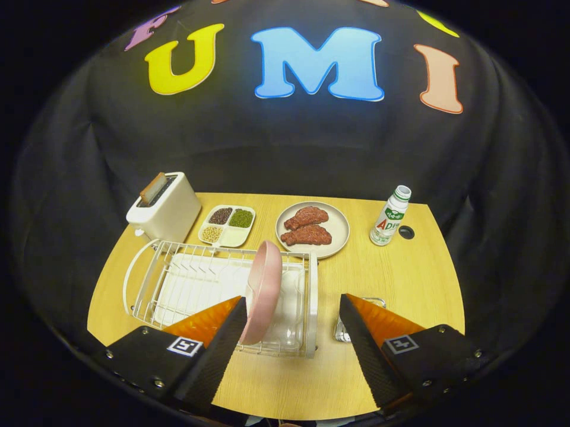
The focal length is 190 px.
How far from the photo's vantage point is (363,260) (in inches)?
17.42

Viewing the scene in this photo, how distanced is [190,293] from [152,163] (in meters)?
0.590

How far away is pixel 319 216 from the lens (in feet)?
1.773

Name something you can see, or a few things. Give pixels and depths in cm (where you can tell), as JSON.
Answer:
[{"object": "divided tray", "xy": [227, 225], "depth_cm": 54.3}, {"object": "wooden worktop", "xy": [403, 279], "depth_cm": 38.3}, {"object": "pink plate", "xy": [263, 290]}, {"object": "white wire dish rack", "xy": [147, 279]}, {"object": "small metal basket", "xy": [341, 332], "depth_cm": 29.3}, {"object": "white bottle", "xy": [390, 217], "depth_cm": 38.9}]

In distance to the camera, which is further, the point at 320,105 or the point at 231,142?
the point at 231,142

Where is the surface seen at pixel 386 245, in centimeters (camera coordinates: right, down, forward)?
(27.6, 9.7, 47.0)

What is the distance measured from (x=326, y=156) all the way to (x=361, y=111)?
0.192m

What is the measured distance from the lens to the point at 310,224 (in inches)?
20.71

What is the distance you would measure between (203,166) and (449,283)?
0.874 m

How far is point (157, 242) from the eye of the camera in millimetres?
429

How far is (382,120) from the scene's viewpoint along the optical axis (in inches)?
16.77

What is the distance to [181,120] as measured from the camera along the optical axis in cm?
49.3

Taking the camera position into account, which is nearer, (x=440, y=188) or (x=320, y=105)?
(x=320, y=105)

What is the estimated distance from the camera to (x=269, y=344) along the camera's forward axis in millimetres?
294

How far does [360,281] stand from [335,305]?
90 millimetres

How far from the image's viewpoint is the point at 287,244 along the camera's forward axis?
479mm

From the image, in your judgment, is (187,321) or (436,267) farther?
(436,267)

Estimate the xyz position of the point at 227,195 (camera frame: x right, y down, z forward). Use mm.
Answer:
(-210, -76, 682)
